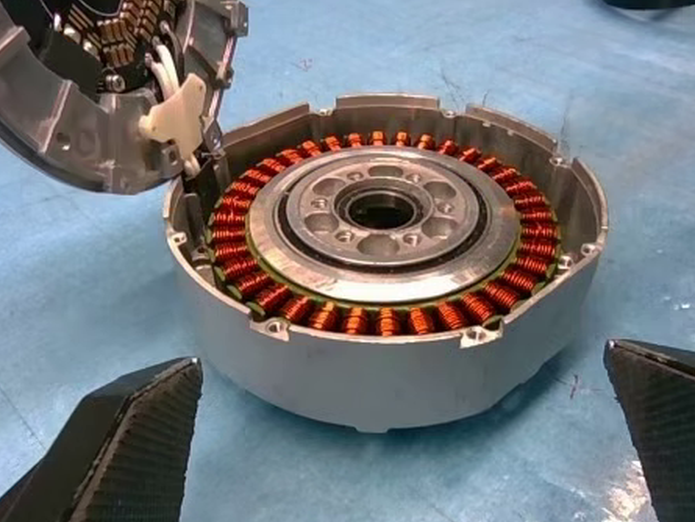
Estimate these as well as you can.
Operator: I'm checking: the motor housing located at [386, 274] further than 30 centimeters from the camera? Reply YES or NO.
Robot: NO.
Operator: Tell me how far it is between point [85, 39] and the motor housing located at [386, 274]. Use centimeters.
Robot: 7.0
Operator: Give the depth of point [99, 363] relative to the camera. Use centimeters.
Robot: 13.7
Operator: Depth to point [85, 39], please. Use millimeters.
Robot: 111
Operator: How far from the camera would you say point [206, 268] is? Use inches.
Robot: 5.0
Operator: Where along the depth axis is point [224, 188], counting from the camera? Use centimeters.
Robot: 14.7
